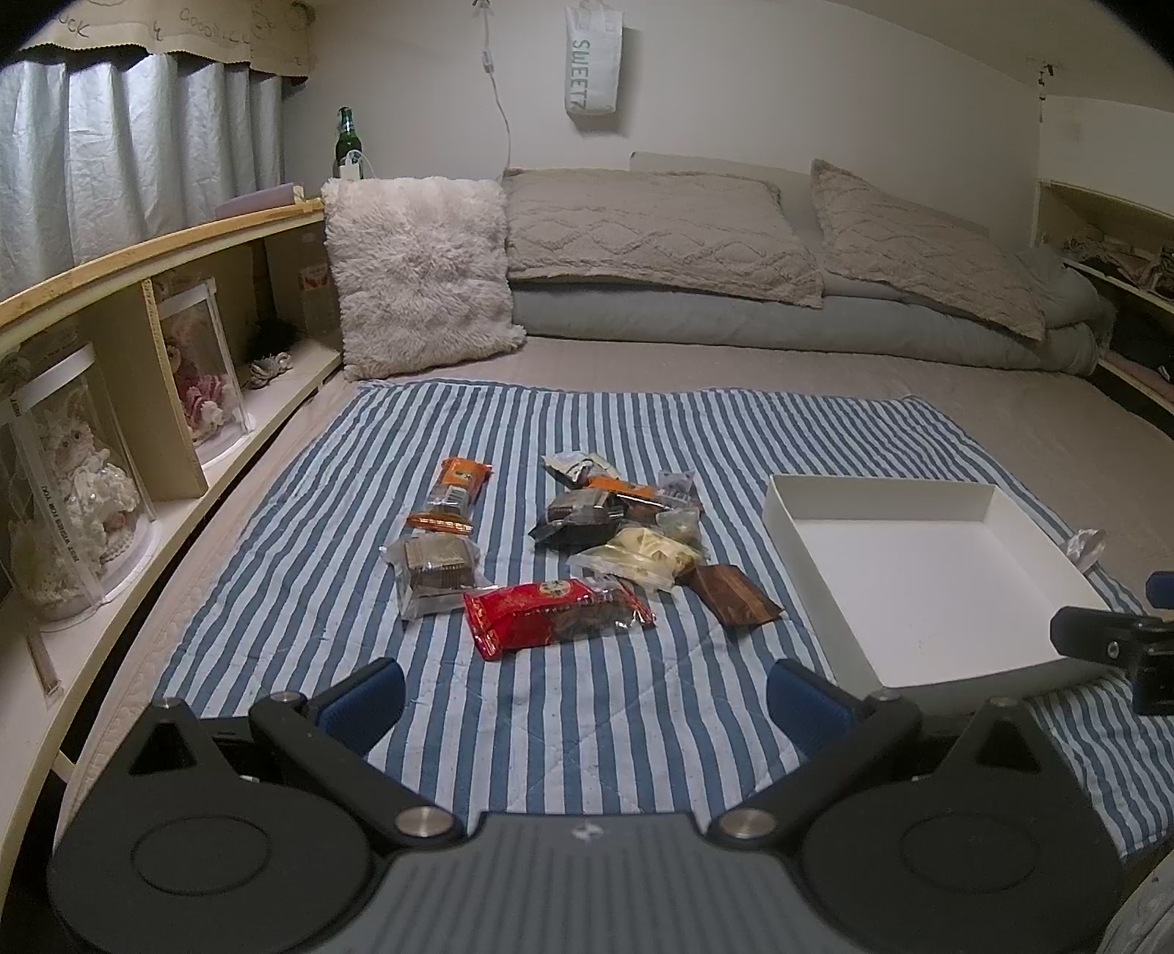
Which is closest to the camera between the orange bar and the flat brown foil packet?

the flat brown foil packet

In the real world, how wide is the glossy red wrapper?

~4.7 centimetres

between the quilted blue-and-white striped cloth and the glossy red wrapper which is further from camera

the quilted blue-and-white striped cloth

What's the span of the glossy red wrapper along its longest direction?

~13.2 centimetres

